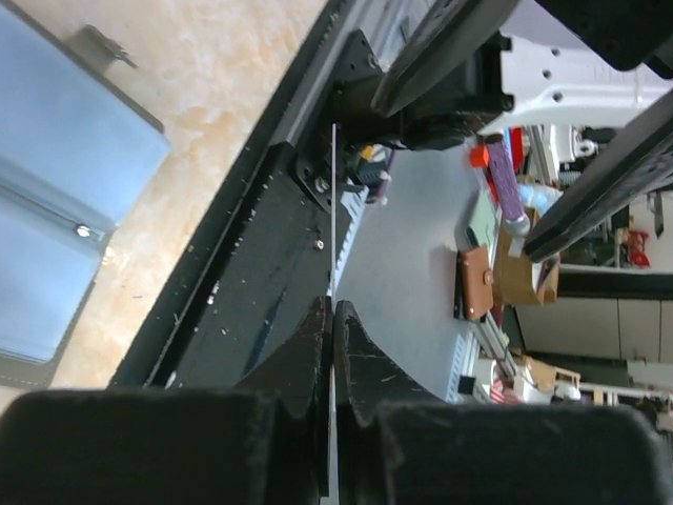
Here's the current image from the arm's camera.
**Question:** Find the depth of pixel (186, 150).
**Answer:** 0.294 metres

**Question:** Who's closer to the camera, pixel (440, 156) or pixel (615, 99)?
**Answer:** pixel (615, 99)

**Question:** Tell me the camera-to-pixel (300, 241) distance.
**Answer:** 0.387 metres

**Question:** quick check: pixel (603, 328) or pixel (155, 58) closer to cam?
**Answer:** pixel (155, 58)

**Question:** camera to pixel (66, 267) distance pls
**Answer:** 0.219 metres

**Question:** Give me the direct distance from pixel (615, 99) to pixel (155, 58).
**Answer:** 0.341 metres

